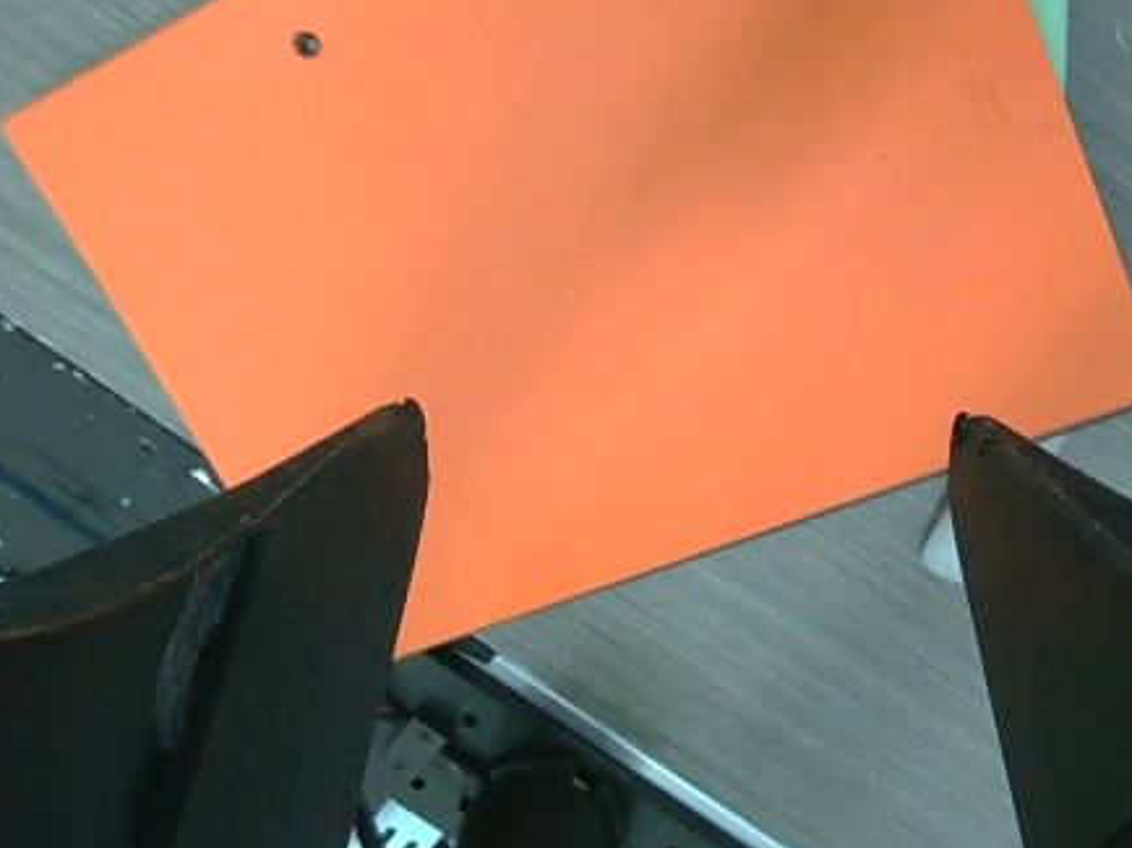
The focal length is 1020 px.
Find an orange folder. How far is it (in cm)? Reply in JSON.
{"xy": [708, 199], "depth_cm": 31.5}
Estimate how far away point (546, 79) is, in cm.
30.8
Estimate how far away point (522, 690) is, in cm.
41.1
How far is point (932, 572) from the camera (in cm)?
38.2
